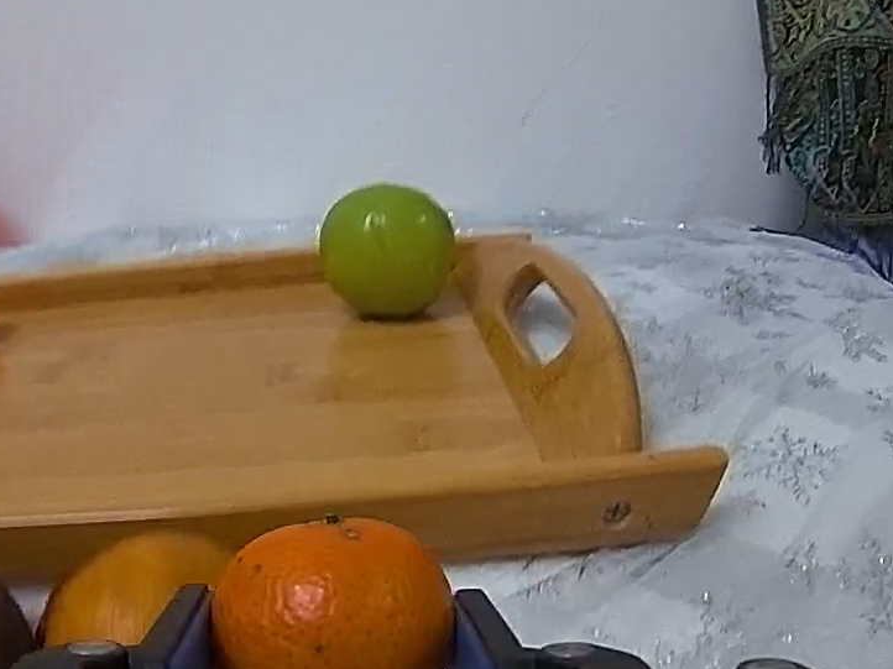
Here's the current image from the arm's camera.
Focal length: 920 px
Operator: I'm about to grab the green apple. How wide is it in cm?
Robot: 5.8
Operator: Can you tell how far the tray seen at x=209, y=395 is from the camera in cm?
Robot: 34.6
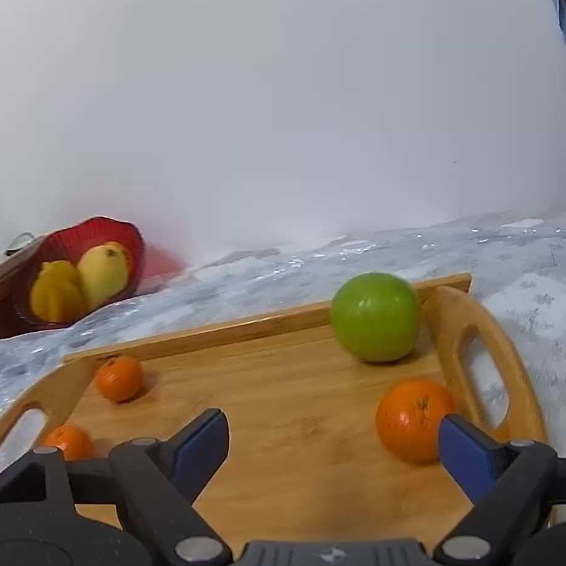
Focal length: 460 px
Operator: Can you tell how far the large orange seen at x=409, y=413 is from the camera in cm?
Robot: 21.4
